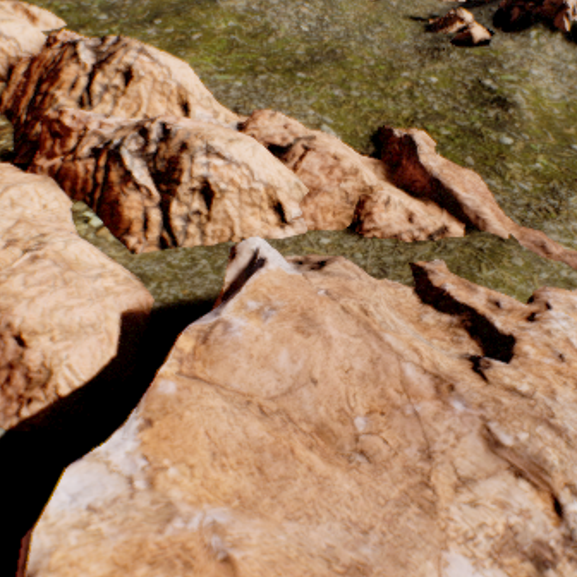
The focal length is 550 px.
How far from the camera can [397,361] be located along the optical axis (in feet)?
69.4

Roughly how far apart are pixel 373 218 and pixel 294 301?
1634 cm

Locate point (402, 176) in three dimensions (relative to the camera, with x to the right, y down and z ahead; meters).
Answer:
(9.15, -8.97, 42.09)

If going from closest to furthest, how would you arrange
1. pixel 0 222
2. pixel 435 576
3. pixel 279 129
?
1. pixel 435 576
2. pixel 0 222
3. pixel 279 129

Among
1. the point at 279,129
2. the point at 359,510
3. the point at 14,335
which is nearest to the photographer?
the point at 359,510

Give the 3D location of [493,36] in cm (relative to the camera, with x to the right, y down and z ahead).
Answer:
(2607, -3194, 6456)

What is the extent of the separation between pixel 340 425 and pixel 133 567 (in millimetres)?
8041

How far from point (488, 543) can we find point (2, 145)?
44.3 meters

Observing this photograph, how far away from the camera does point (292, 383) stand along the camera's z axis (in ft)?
66.8

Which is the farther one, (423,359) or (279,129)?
(279,129)

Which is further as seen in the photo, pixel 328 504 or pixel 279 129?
pixel 279 129

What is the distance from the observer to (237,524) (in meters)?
14.7

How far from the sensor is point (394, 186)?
41796 mm

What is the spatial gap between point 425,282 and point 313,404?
14.6m

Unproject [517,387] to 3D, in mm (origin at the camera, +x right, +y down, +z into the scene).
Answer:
(8514, 3608, 19776)

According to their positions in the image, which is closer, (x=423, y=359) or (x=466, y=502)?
(x=466, y=502)

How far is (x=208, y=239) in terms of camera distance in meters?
36.6

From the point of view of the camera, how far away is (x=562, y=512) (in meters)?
15.9

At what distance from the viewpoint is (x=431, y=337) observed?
83.8ft

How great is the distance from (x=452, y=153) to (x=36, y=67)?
1449 inches

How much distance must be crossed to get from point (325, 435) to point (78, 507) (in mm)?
7634

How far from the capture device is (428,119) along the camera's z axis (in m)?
51.6

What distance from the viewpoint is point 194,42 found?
63.0m
